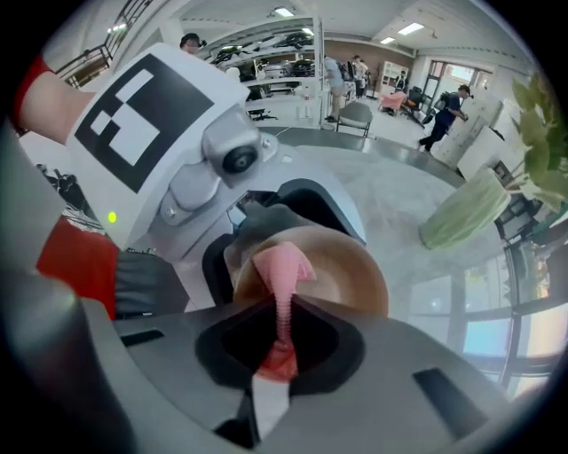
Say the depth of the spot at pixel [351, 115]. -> Maybe 1408mm.
